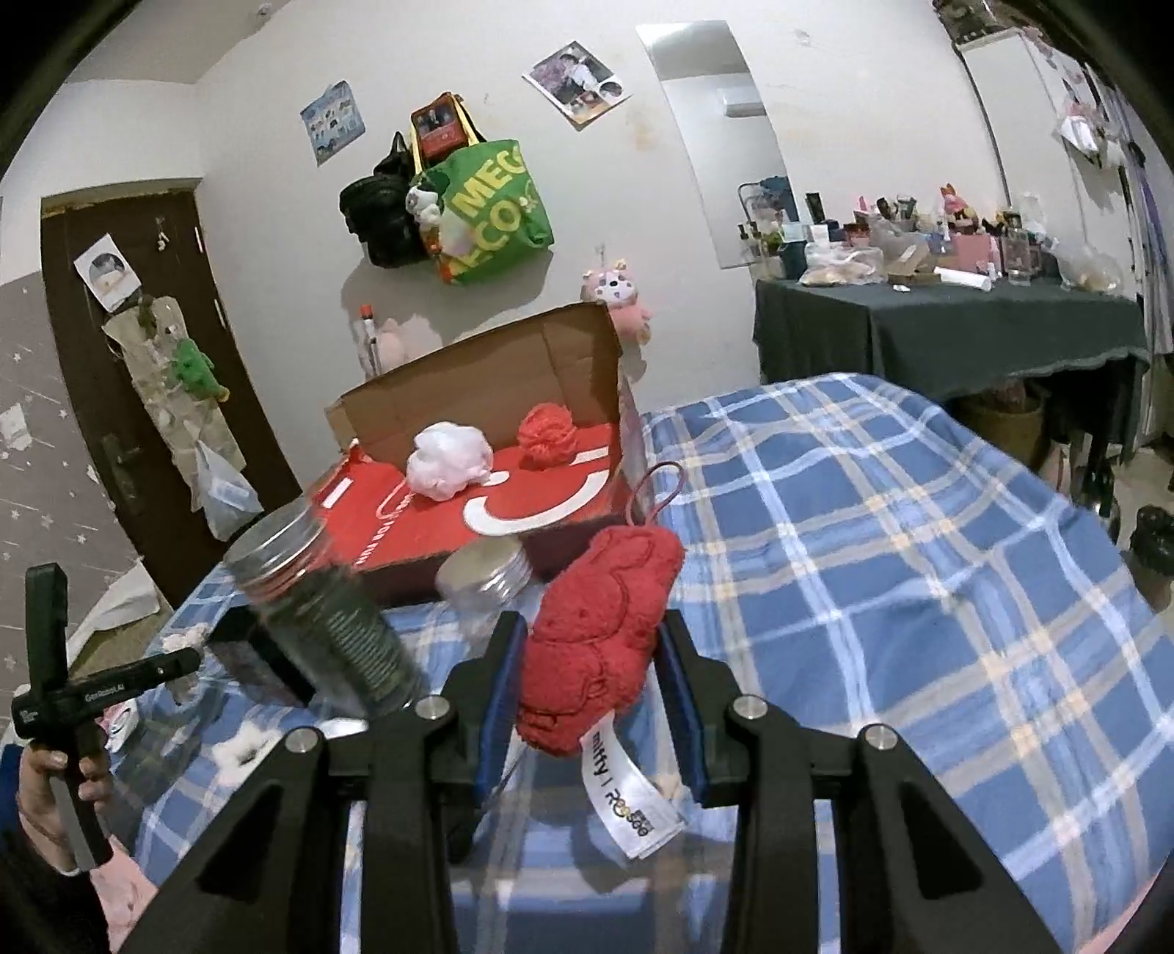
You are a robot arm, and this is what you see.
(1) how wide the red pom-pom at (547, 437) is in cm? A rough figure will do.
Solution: 6
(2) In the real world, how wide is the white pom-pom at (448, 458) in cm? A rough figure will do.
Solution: 9
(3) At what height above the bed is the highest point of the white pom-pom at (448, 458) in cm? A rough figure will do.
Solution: 7
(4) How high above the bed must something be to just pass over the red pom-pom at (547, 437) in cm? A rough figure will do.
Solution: 5
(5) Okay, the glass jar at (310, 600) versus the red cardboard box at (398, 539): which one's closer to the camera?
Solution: glass jar
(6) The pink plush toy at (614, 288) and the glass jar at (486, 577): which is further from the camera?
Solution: pink plush toy
